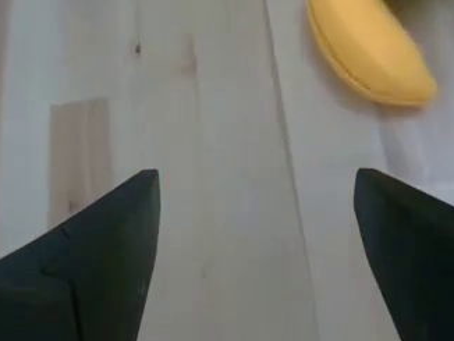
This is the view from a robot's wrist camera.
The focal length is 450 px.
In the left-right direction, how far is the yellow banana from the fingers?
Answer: Right by 57 mm
